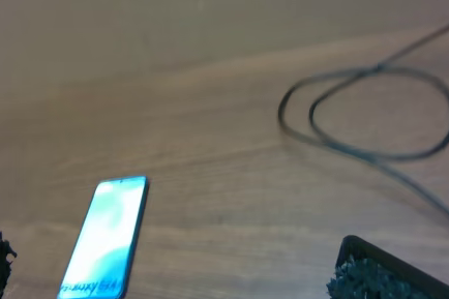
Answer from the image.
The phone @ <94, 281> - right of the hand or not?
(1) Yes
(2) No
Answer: (2) No
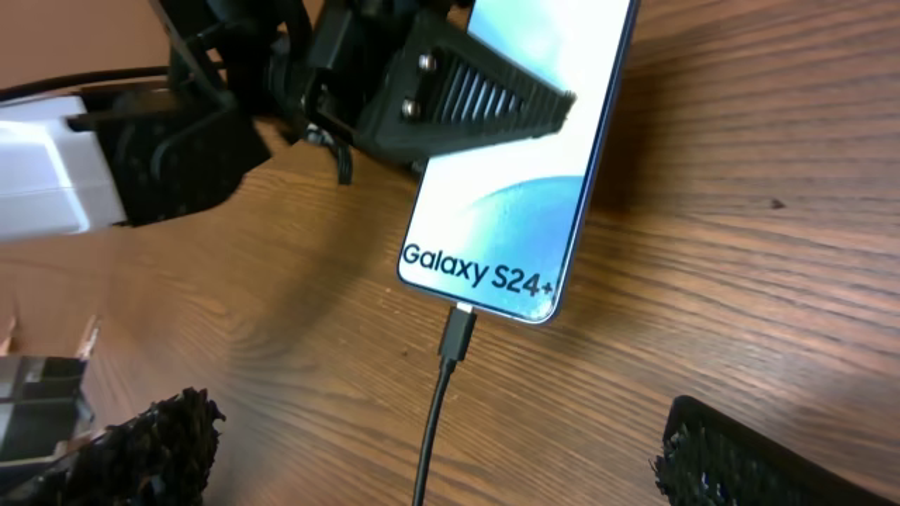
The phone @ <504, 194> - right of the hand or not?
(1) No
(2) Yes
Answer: (2) Yes
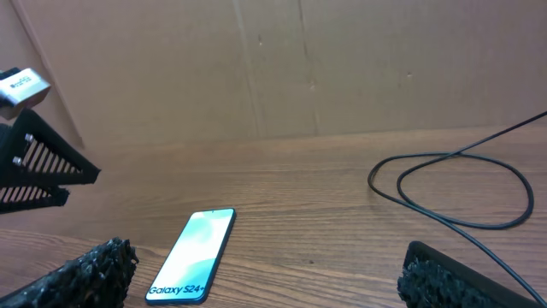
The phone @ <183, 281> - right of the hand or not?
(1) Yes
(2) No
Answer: (2) No
